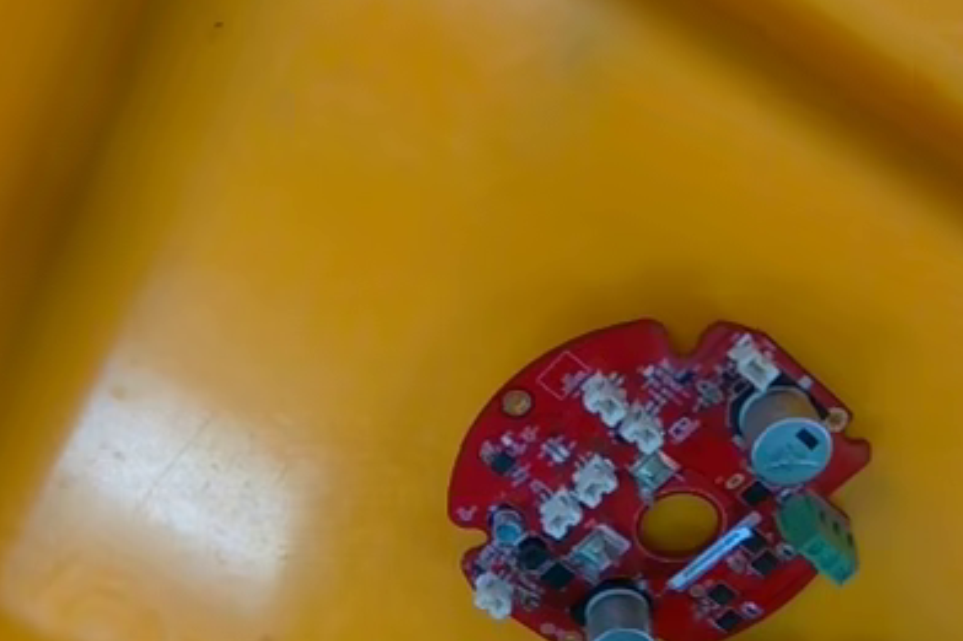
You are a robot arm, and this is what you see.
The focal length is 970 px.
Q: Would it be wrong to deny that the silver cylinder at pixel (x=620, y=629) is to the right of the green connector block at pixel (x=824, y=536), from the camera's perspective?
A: no
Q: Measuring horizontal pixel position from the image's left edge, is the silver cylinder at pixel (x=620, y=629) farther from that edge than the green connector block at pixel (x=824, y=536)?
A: no
